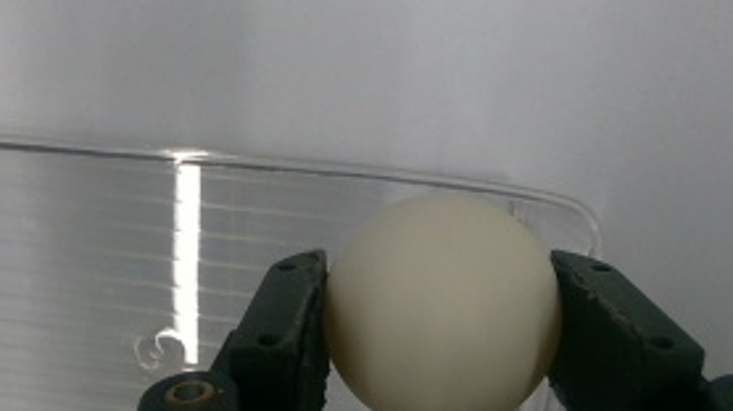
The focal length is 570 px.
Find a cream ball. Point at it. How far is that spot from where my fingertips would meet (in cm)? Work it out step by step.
Where the fingertips would meet: pixel (436, 299), depth ≈ 11.4 cm
Cream ball: pixel (441, 309), depth ≈ 7.7 cm
Forward = object depth - fingertip depth = 7.7 - 11.4 = -3.7 cm
Right of the fingertips ≈ -0.2 cm
Down from the fingertips ≈ -0.1 cm
Distance = sqrt(forward^2 + right^2 + down^2) = sqrt((-3.7)^2 + (-0.2)^2 + (-0.1)^2) = 3.7 cm
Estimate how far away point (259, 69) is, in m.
0.195
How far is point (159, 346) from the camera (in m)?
0.223
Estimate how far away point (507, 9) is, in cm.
18.6
